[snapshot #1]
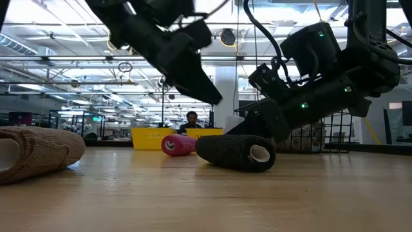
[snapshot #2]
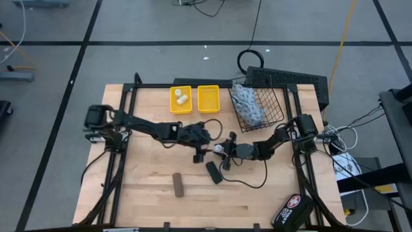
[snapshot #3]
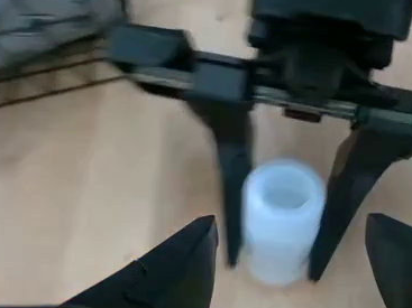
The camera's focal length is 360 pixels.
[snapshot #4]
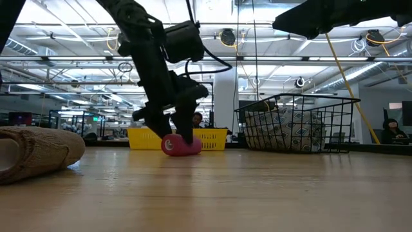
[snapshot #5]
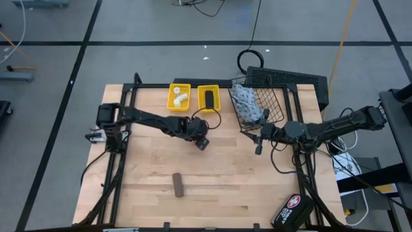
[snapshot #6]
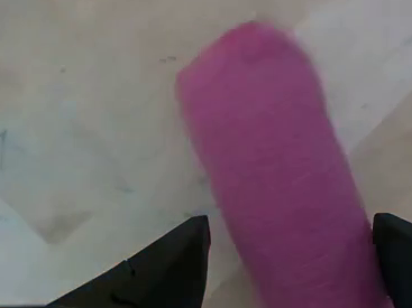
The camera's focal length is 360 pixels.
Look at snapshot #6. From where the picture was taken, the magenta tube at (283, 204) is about 10.3 centimeters away.
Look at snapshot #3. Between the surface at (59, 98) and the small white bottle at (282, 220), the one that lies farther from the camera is the surface at (59, 98).
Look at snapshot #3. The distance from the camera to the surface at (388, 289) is 8.6 centimeters.
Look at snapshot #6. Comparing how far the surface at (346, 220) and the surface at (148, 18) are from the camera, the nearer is the surface at (346, 220).
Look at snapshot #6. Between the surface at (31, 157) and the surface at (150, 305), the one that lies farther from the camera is the surface at (31, 157).
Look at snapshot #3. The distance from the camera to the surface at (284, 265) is 15.6 centimeters.
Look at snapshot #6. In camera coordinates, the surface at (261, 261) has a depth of 10.7 centimeters.
